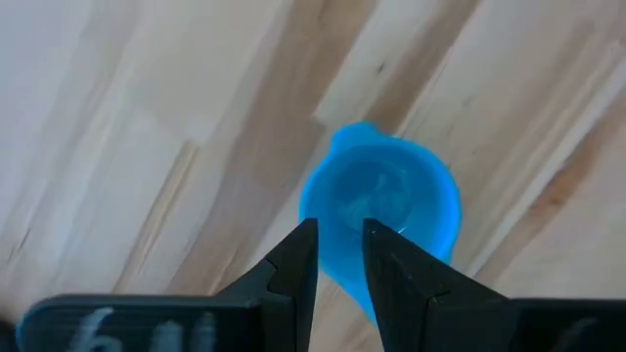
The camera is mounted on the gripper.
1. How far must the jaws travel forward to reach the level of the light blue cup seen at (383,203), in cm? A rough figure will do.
Around 6 cm to go.
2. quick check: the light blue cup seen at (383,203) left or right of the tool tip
The answer is right.
